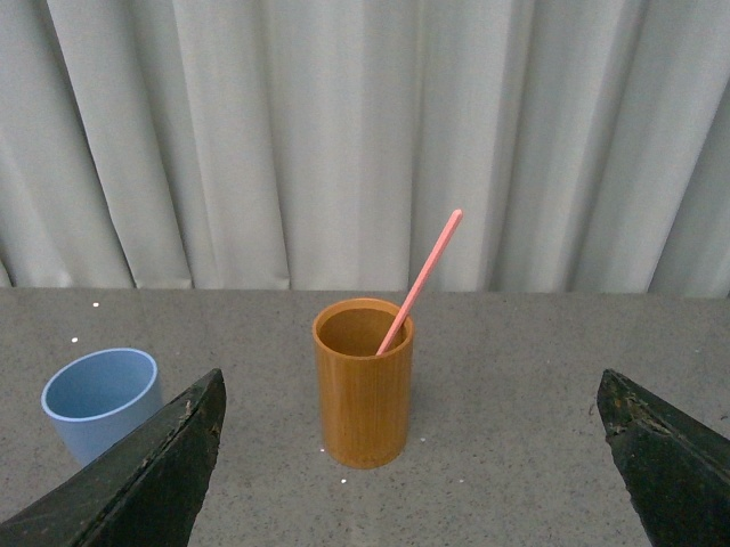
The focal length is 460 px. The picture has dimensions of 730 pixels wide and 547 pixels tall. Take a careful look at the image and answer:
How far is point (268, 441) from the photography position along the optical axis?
0.43 meters

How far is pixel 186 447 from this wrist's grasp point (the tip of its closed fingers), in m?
0.04

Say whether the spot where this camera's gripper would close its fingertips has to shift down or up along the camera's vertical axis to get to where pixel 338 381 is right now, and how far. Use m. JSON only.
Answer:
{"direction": "down", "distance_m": 0.057}

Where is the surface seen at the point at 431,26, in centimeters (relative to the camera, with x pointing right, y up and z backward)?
(7.6, 28.9, -51.4)

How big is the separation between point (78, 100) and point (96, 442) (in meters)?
0.39

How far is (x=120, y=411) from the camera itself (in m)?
0.31

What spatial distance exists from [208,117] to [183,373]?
29.1 cm

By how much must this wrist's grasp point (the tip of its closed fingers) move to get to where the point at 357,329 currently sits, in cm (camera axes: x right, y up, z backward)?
(-1.5, -2.3, -31.1)

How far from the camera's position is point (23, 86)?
0.51 metres

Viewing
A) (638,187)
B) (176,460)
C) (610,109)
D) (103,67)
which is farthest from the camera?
(638,187)

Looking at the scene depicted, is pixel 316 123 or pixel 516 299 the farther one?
pixel 516 299

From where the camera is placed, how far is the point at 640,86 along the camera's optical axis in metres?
0.56

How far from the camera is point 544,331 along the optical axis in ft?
1.88

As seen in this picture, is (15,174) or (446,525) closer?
(446,525)

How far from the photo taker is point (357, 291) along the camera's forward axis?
2.134 ft

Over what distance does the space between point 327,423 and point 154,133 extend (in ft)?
1.35

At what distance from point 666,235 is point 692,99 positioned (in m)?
0.18

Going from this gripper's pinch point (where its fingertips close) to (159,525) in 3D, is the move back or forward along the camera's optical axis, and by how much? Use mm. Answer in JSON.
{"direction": "back", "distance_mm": 26}

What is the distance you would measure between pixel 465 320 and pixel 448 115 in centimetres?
25.9

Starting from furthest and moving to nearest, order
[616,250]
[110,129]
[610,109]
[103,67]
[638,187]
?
[616,250]
[638,187]
[610,109]
[110,129]
[103,67]

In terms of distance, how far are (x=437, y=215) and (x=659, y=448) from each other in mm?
566

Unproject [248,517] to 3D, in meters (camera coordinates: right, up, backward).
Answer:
(-0.094, -0.192, -0.363)

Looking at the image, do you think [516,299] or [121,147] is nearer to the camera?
[121,147]

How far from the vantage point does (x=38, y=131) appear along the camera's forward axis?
535 millimetres

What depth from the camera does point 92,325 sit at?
1.912ft

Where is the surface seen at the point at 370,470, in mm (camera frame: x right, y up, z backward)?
(4, -170, -402)

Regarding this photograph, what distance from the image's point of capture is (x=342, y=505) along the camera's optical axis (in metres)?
0.37
